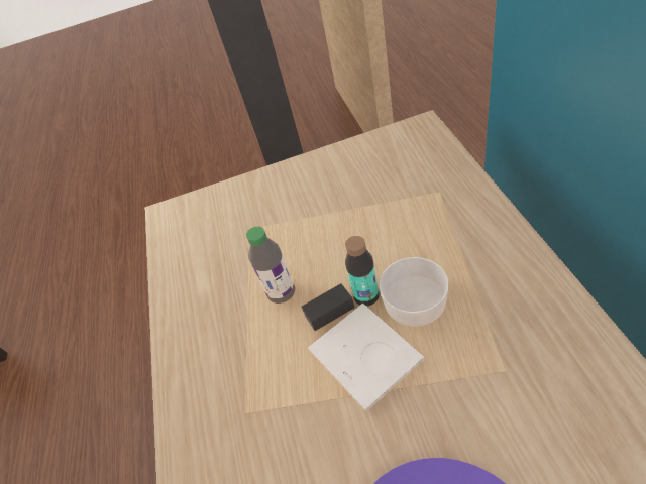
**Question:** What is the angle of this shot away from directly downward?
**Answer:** 43 degrees

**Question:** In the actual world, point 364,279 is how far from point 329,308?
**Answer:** 78 millimeters

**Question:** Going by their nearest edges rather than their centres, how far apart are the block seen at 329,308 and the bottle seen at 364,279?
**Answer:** 7 millimeters

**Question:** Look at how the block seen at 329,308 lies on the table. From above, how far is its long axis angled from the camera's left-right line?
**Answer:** 29 degrees

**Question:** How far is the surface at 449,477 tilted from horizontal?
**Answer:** 21 degrees

